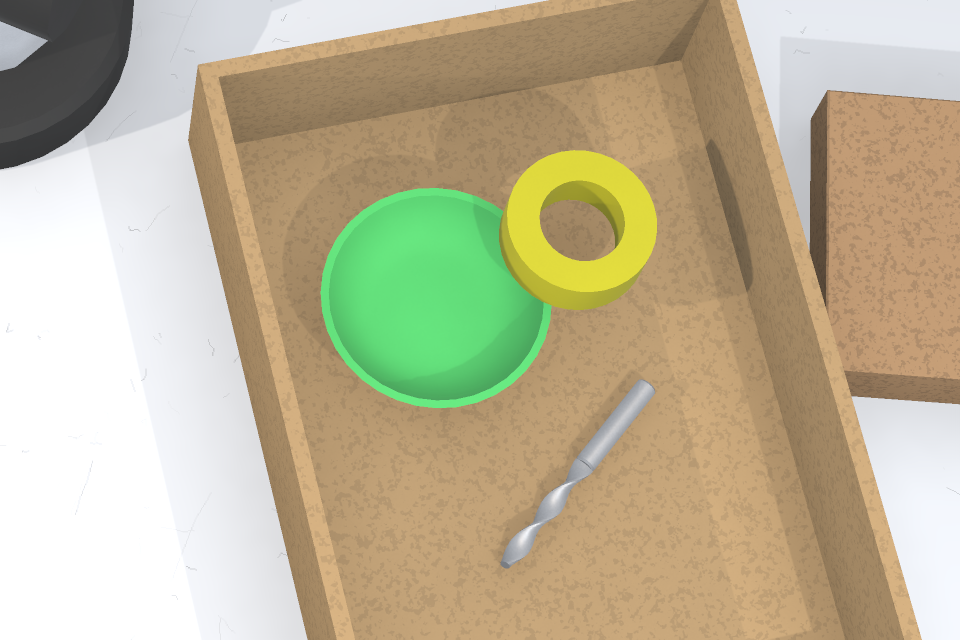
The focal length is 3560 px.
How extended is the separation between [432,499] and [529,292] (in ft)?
0.278

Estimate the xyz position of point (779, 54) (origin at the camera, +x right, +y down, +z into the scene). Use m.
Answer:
(0.117, -0.104, 1.387)

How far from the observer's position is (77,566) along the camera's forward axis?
1.288 m

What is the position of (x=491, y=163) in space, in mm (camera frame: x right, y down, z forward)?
(4, -60, 1355)

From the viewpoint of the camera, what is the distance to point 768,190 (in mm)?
1295

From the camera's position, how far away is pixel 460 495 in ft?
4.303

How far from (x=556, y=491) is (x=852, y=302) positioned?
13.2 cm

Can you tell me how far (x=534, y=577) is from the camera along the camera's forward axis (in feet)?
4.282

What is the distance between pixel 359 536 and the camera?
1302mm

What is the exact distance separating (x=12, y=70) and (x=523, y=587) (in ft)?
0.877

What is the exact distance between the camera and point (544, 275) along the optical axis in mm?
1301

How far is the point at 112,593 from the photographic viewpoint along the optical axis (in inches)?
50.65

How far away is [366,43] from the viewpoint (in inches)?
50.61

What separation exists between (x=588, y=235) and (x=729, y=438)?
94mm
